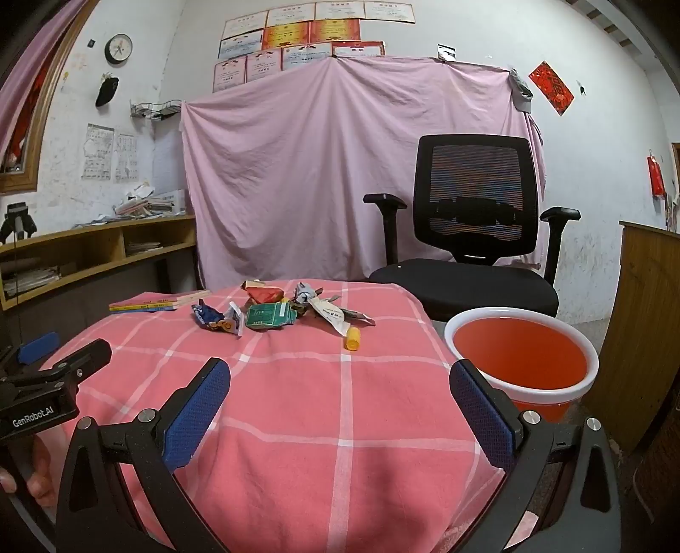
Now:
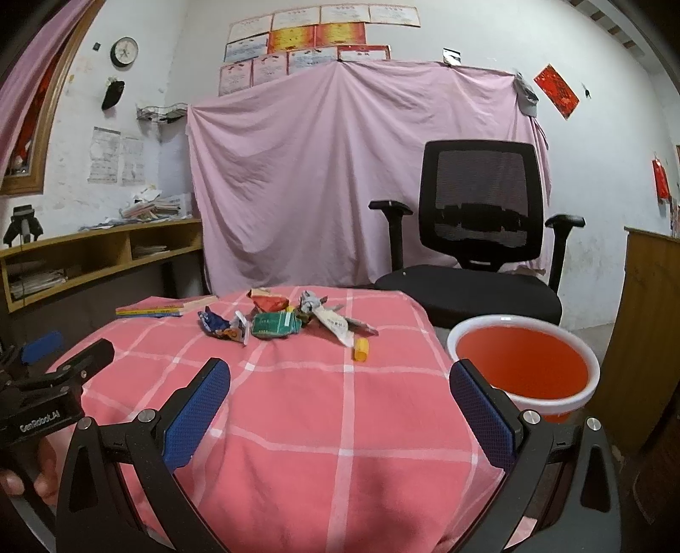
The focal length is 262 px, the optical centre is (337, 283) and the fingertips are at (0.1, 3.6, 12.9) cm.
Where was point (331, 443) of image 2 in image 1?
[329, 433]
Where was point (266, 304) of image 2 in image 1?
[260, 296]
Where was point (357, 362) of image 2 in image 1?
[353, 352]
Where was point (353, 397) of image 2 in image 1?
[351, 386]
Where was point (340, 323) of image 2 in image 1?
[336, 313]
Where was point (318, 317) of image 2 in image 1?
[314, 307]
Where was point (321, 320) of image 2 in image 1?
[317, 310]
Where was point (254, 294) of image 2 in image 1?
[249, 285]
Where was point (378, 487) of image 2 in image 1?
[381, 479]
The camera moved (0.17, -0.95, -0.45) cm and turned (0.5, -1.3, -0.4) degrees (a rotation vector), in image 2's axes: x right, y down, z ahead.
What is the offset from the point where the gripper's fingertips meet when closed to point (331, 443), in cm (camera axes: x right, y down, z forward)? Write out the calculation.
In image 1: (329, 433)
Lens distortion: too large to triangulate
Depth by eye ≈ 16.1 cm
Right of the camera ≈ -0.5 cm
Down from the camera ≈ 11.3 cm
From the fingertips = (right, down, depth) − fingertips = (-0.5, 11.3, 16.1) − (0.1, 3.6, 12.9) = (-0.6, 7.7, 3.2) cm
If I closed now, would that point be between the fingertips? no
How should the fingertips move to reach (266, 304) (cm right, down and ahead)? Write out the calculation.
In image 1: (260, 296)
Lens distortion: small
Without the rotation = (260, 296) rotated by (-0.5, 1.3, 0.4) degrees = (266, 298)
Shift in y = 298 − 304 = -6 px, too small to triangulate
Depth by eye ≈ 35.6 cm
Right of the camera ≈ -10.0 cm
Down from the camera ≈ 2.9 cm
From the fingertips = (right, down, depth) − fingertips = (-10.0, 2.9, 35.6) − (0.1, 3.6, 12.9) = (-10.1, -0.7, 22.7) cm
If I closed now, would that point be between the fingertips? no
